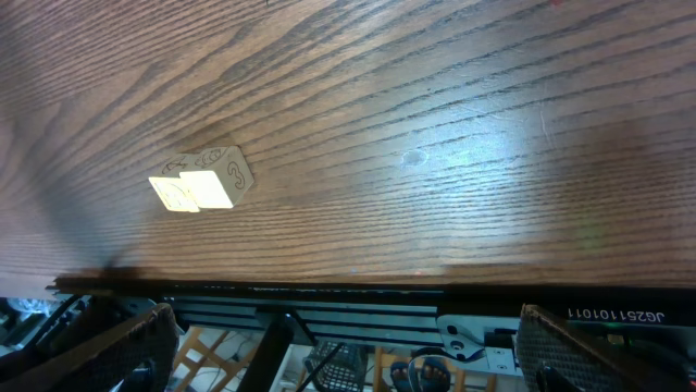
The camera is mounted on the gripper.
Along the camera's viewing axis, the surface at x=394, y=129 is 19.2 cm out.
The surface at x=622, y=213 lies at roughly 18.0 cm from the camera.
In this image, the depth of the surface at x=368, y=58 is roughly 17.1 cm.
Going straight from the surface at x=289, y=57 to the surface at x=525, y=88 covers 11.6 cm.
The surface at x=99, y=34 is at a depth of 21.2 cm.
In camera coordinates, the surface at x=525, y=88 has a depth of 15.8 cm.
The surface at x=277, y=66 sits 19.0 cm from the camera.
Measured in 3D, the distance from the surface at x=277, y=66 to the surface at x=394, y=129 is 7.1 cm.
